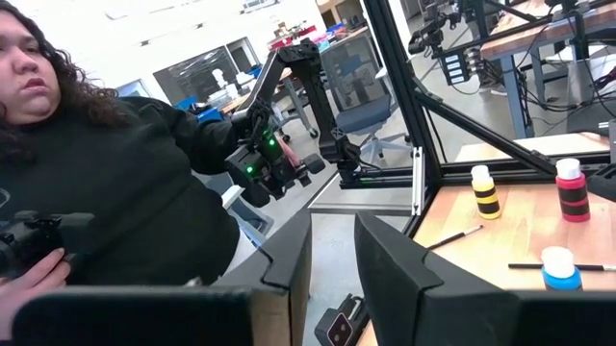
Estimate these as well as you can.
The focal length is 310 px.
left or right of the gripper, the blue paint bottle? right
gripper cam: up or down to line up with the blue paint bottle? down
How much more must the gripper move forward for its fingers to be level with the blue paint bottle? Measure in m. 0.183 m
